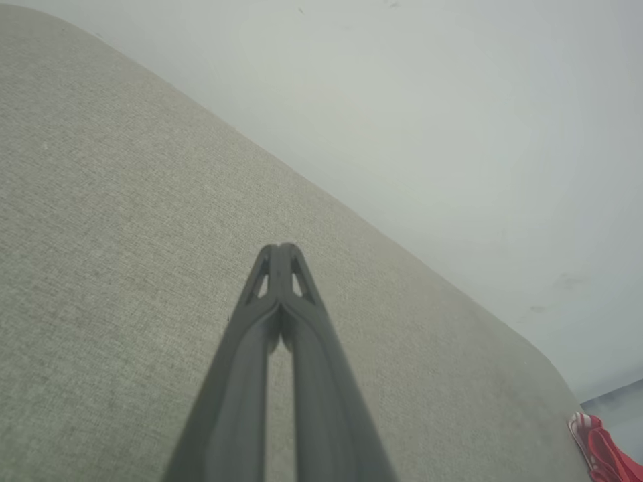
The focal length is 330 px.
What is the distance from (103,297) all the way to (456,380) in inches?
13.23

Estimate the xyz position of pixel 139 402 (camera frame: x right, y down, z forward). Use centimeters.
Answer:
(-9.0, 8.0, 15.6)

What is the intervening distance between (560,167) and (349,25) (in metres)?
0.480

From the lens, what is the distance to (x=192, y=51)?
541 mm

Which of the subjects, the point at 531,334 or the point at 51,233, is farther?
the point at 531,334

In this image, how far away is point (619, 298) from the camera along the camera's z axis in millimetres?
851

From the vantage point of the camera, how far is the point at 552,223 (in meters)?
0.730

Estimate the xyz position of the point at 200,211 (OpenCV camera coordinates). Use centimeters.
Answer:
(-10.2, -2.5, 26.9)

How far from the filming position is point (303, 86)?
0.574 m

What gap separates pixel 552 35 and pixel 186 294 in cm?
66.7

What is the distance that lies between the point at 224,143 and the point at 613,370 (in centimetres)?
126.3

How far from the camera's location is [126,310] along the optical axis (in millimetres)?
178

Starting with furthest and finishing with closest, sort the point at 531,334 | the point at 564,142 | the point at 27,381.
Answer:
the point at 531,334
the point at 564,142
the point at 27,381

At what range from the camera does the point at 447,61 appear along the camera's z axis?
1.815 feet

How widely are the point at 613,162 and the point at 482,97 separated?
0.300 m

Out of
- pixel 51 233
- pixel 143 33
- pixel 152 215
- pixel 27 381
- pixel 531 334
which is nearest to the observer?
pixel 27 381

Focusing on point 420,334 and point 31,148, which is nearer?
point 31,148

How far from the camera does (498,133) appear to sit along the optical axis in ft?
2.041

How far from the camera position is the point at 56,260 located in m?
0.168

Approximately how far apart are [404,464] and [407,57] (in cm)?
56.4

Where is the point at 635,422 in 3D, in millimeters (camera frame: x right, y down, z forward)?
(981, 569, 1077)

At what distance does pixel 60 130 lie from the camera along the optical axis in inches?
8.99

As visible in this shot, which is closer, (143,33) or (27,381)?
(27,381)
